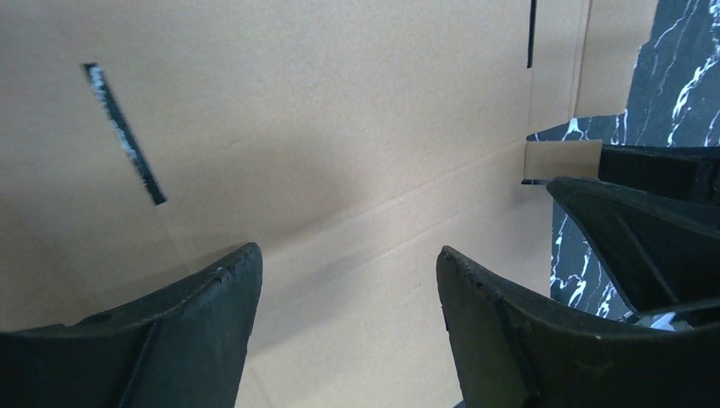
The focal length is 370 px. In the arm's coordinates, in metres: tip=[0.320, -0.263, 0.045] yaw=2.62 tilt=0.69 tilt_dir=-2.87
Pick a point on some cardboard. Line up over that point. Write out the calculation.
Cardboard: pixel (331, 118)
Spot straight below the gripper: (318, 224)
Error right in the picture ≈ 0.007 m
Error up in the picture ≈ 0.049 m
Picture right, in the arm's axes = (cos(yaw), sin(yaw)) = (cos(2.62), sin(2.62)) = (-0.867, 0.498)
Picture up, in the arm's axes = (-sin(yaw), cos(yaw)) = (-0.498, -0.867)
Move = error right * picture right + error up * picture up = 0.007 * (-0.867, 0.498) + 0.049 * (-0.498, -0.867) = (-0.030, -0.039) m
Target = tip + move = (0.320, -0.263) + (-0.030, -0.039) = (0.290, -0.302) m
Length of the move = sqrt((-0.030)^2 + (-0.039)^2) = 0.049 m
Lined up before moving (within 0.02 m)? 0.049 >= 0.02, so no
